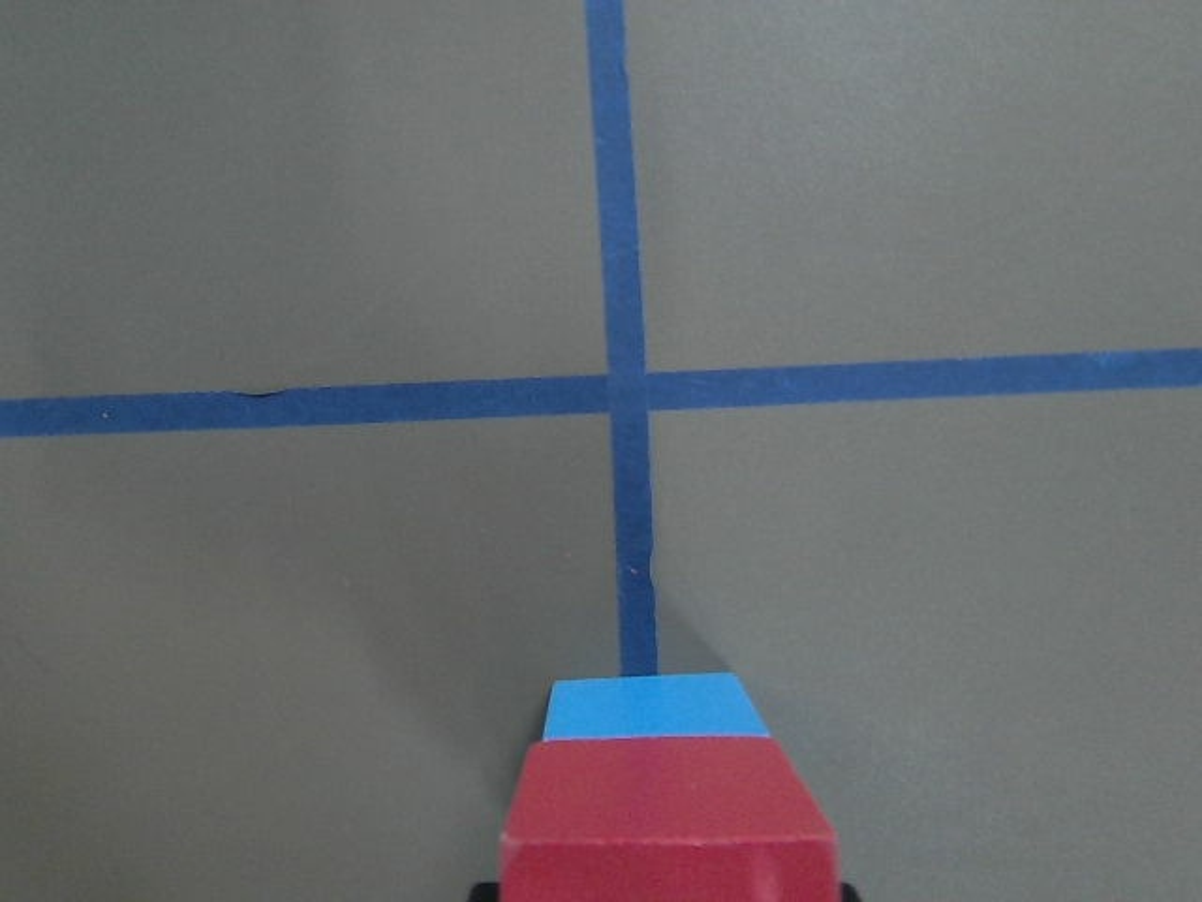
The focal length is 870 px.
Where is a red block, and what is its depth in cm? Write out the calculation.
Location: (710, 818)
Edge pixels: (508, 819), (825, 819)
Size in pixels = 825 - 508 = 317 px
True size: about 5.4 cm
Depth = focal length * true size / size in pixels = 870 * 5.4 / 317 = 14.8 cm
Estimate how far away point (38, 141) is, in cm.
22.8
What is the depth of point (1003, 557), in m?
0.23
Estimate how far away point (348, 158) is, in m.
0.23
